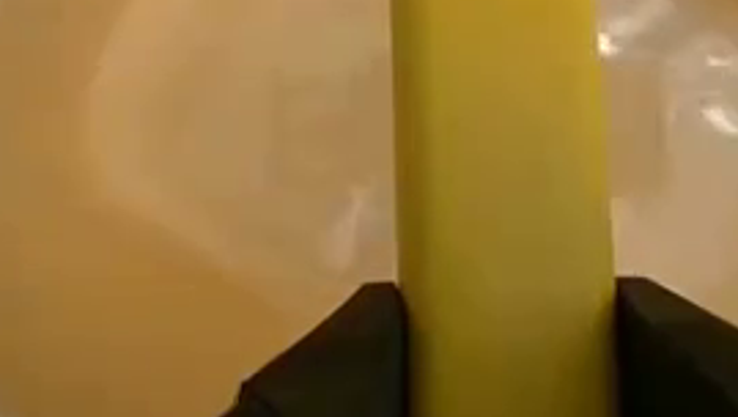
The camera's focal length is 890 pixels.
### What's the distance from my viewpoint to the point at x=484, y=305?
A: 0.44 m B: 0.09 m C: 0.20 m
B: 0.09 m

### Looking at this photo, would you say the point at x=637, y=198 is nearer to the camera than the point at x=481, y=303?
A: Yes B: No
B: No

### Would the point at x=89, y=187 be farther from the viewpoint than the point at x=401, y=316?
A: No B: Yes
B: Yes

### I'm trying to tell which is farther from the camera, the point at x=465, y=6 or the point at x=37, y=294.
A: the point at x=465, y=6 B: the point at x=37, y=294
B: the point at x=37, y=294

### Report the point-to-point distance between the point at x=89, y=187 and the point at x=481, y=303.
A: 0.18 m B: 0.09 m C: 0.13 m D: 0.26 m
C: 0.13 m

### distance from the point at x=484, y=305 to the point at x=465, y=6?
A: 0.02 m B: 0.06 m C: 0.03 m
C: 0.03 m

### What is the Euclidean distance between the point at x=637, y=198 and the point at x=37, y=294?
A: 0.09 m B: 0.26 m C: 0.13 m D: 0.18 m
C: 0.13 m

